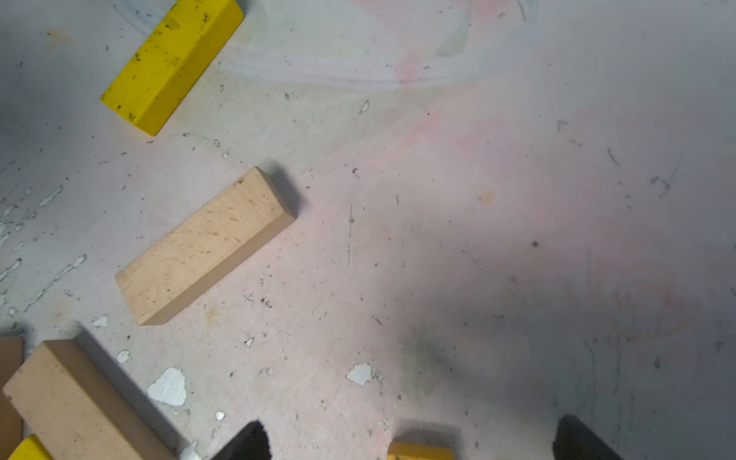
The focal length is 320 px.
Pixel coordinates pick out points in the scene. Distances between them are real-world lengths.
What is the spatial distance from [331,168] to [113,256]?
0.138m

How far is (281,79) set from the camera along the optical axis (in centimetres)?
21.1

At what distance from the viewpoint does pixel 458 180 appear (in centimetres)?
17.5

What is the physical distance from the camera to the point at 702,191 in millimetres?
149

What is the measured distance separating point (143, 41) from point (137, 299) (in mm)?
164

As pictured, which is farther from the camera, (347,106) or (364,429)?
(347,106)

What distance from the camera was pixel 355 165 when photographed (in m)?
0.188

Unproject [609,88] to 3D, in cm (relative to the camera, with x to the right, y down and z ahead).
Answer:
(13.5, -7.4, 17.1)

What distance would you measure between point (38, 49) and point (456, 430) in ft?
1.153

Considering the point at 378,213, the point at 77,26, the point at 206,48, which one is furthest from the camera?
the point at 77,26

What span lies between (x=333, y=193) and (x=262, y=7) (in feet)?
0.429

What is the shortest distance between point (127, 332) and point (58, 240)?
0.239 ft

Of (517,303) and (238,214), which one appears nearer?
(517,303)

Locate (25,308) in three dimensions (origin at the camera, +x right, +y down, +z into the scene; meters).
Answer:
(-0.197, 0.043, 0.210)

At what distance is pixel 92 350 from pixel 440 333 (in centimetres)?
19.3

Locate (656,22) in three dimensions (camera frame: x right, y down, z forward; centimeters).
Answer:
(16.6, -11.1, 17.4)

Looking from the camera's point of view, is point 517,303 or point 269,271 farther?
point 269,271

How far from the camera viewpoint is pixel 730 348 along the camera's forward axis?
0.430ft

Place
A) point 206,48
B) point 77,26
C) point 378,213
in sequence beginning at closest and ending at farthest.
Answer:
point 378,213 < point 206,48 < point 77,26

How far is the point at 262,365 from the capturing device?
0.173 meters

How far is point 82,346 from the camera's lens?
19.7 cm

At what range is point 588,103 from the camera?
0.561 feet

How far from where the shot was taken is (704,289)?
139 millimetres
